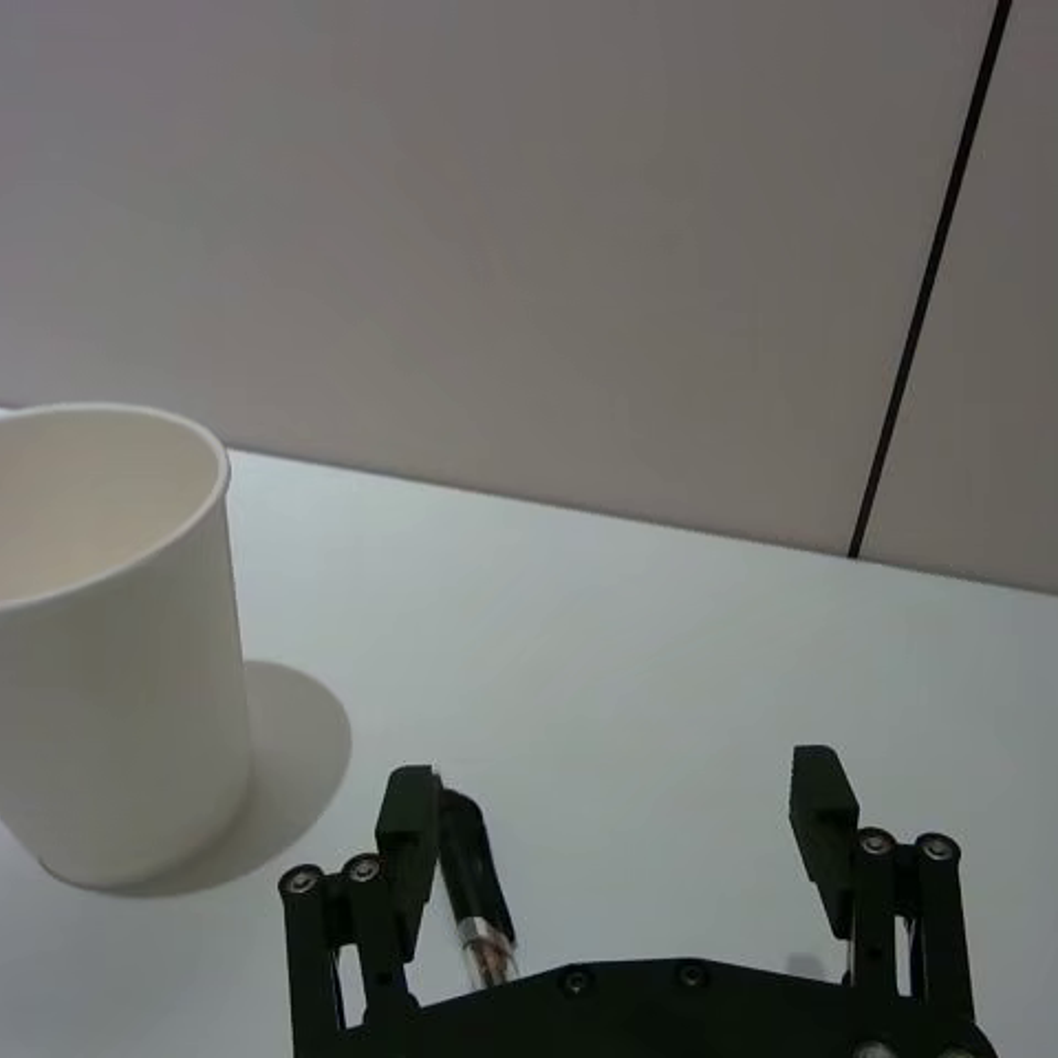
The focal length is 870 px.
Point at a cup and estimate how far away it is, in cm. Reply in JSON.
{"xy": [82, 640], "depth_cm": 19.1}
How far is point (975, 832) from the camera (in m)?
0.287
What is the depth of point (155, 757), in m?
0.224
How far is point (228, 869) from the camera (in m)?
0.261
